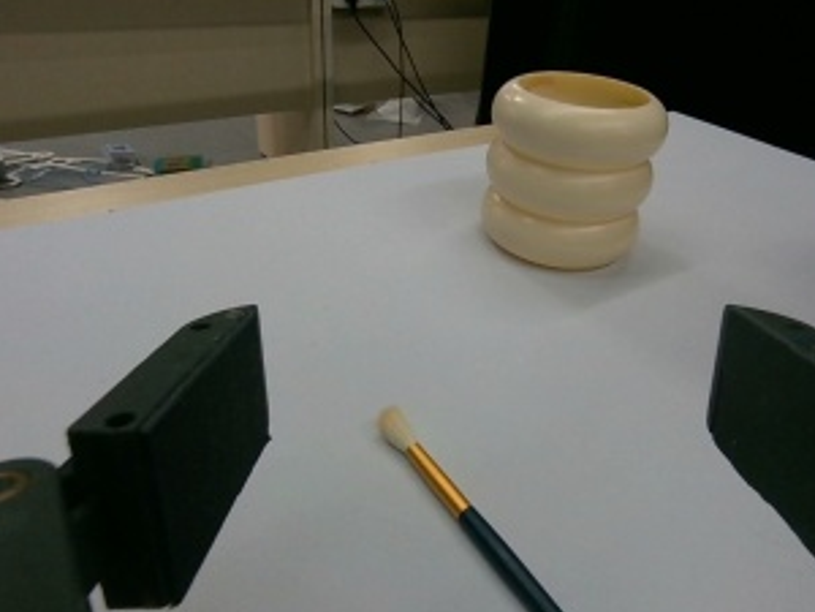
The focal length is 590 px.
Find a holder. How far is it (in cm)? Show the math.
Pixel: (574, 170)
Endpoints: (486, 162), (651, 180)
Size in the image = √((651 - 486)² + (180 - 162)²) = 166 px
True size ≈ 9.8 cm
Depth = focal length · true size / size in the image = 590 · 9.8 / 166 = 34.8 cm
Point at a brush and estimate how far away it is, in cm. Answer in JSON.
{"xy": [465, 512], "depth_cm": 21.0}
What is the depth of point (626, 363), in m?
0.30
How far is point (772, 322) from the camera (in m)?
0.09
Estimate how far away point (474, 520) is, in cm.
20.8
